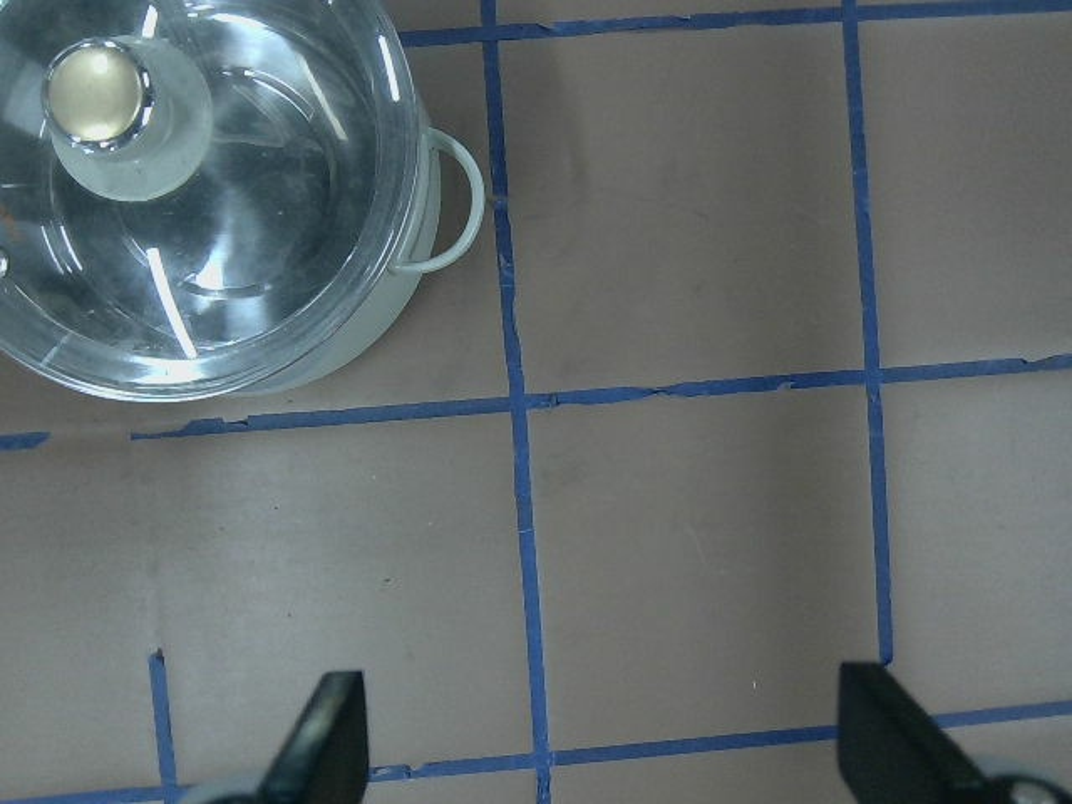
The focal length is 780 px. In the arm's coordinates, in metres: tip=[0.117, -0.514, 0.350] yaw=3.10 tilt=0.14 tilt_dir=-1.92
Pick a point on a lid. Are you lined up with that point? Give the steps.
Lid: at (213, 205)
Where the gripper would land: (537, 504)
Offset right in the picture ≈ -0.182 m
Offset up in the picture ≈ 0.183 m
Picture right, in the arm's axes = (cos(yaw), sin(yaw)) = (cos(3.10), sin(3.10)) = (-0.999, 0.042)
Picture up, in the arm's axes = (-sin(yaw), cos(yaw)) = (-0.042, -0.999)
Move = offset right × picture right + offset up × picture up = -0.182 × (-0.999, 0.042) + 0.183 × (-0.042, -0.999) = (0.174, -0.190) m
Goal = tip + move = (0.117, -0.514) + (0.174, -0.190) = (0.291, -0.704) m
Length of the move = √(0.174² + (-0.190)²) = 0.258 m
Lined up (within 0.02 m)? 0.258 ≥ 0.02, so no
